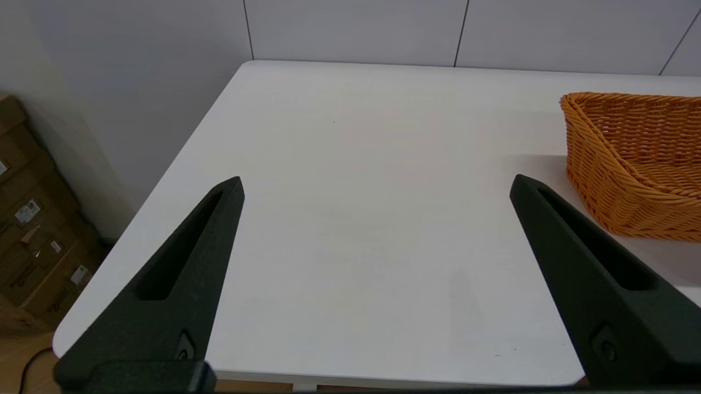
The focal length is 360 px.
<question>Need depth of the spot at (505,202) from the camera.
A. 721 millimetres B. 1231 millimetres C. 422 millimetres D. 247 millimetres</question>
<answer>C</answer>
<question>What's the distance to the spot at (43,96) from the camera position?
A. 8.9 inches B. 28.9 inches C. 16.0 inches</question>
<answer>B</answer>
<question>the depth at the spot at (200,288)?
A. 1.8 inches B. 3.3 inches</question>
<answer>B</answer>
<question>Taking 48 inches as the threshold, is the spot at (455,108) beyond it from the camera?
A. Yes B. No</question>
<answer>B</answer>
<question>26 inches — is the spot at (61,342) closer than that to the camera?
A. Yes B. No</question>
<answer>A</answer>
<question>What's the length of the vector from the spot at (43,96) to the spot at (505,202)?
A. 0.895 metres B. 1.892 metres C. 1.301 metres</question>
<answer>A</answer>
